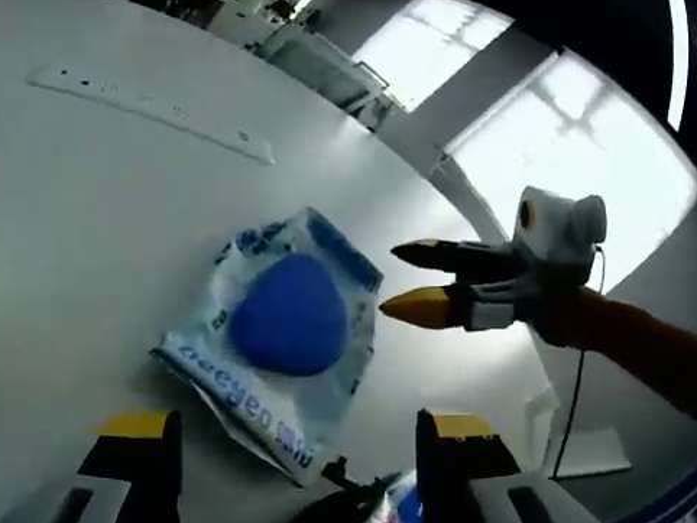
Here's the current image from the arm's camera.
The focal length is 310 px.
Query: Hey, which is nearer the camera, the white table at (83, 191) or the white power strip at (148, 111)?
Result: white table
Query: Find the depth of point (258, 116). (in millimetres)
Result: 394
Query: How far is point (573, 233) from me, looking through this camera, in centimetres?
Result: 19.8
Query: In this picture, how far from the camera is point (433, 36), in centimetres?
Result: 307.0
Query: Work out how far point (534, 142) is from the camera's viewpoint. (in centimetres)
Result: 215.3
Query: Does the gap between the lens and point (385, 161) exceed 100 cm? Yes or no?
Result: No
